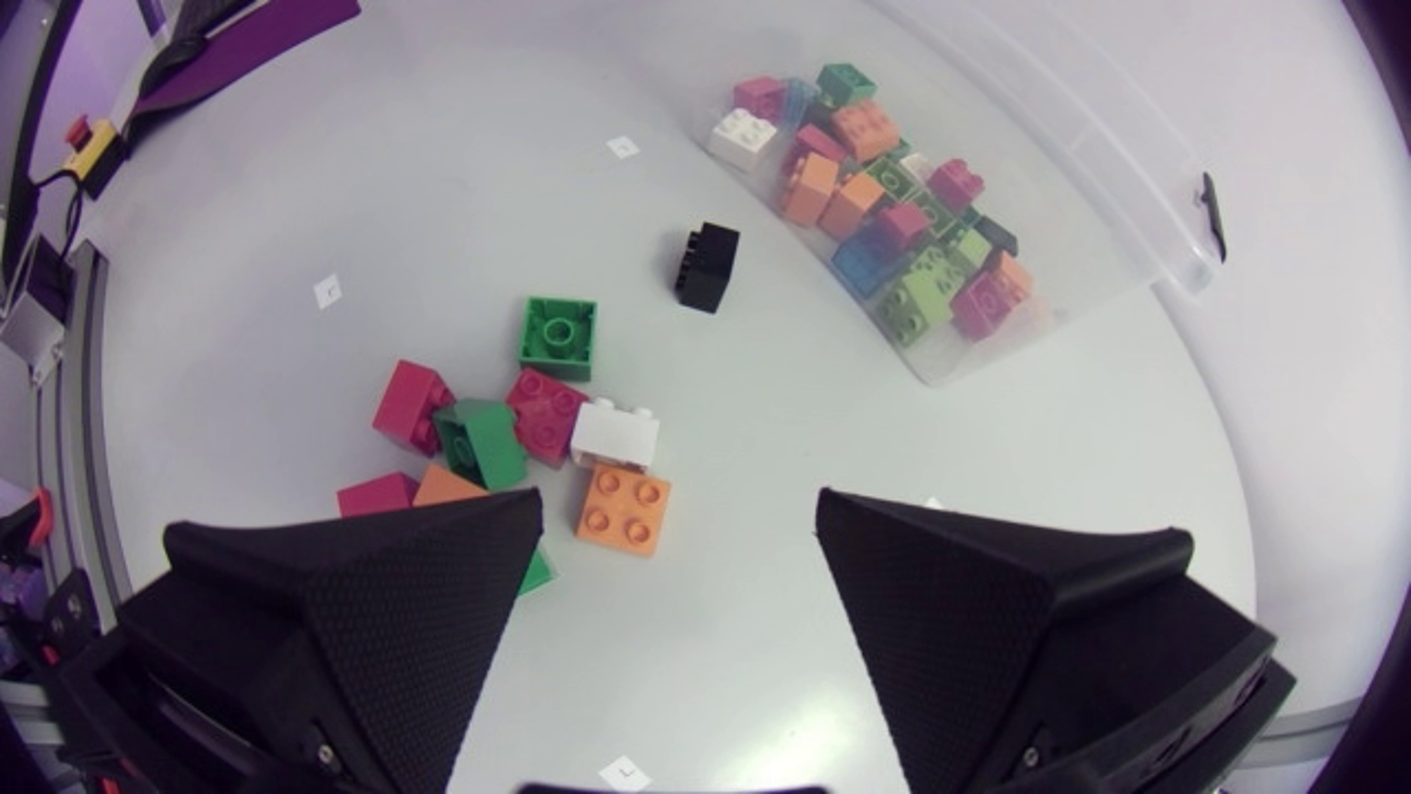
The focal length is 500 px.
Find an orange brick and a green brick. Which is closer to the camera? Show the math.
Orange brick: at (625, 506), depth: about 19.1 cm
Green brick: at (556, 334), depth: about 22.3 cm
Depths: 19.1 < 22.3
Closer: orange brick
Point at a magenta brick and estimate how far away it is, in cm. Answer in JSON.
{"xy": [413, 395], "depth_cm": 18.2}
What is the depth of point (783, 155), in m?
0.250
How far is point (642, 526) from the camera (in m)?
0.187
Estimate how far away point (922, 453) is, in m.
0.245
